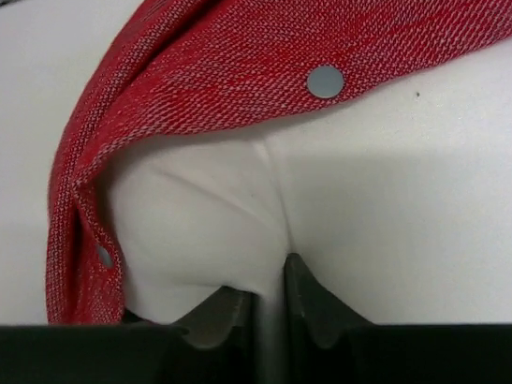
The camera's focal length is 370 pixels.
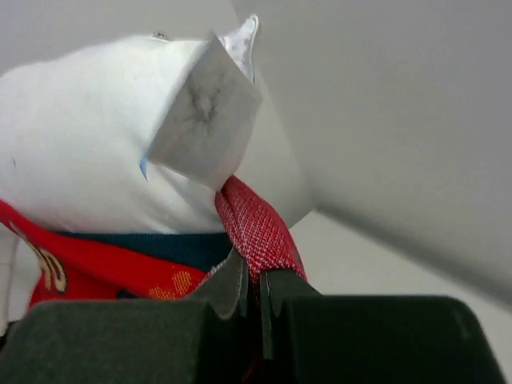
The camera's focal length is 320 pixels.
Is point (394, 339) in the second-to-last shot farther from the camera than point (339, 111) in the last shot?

no

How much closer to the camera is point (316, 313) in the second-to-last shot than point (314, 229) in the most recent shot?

92.6 centimeters

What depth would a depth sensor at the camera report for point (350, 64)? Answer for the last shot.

about 63.5 centimeters

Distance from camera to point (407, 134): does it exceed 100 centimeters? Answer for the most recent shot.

no

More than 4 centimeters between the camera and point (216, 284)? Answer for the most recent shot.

yes

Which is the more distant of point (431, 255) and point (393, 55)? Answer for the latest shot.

point (431, 255)

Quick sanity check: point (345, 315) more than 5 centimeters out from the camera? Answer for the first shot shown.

yes

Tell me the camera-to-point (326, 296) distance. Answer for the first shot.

about 9.6 centimeters

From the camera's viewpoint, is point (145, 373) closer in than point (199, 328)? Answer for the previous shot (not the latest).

yes

